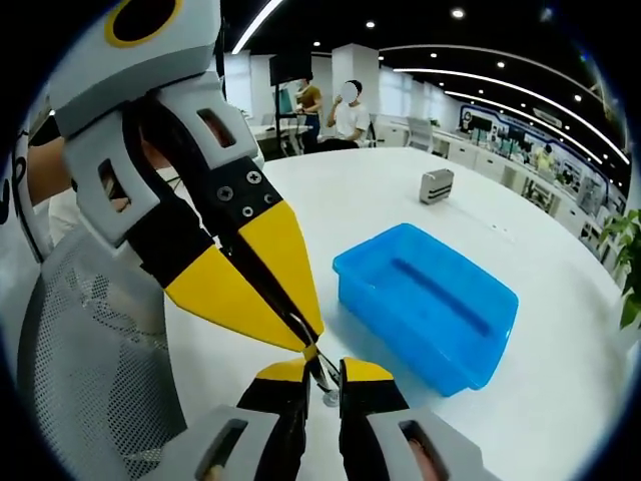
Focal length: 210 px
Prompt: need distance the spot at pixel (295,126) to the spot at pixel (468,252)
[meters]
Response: Around 2.309 m, point to point.

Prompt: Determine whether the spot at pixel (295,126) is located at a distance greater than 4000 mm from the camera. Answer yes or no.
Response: No

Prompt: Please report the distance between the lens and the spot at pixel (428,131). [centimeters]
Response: That's 234.3 cm.

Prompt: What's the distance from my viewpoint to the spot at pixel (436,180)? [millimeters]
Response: The depth is 395 mm.

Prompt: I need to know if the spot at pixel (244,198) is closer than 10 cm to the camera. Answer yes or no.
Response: Yes

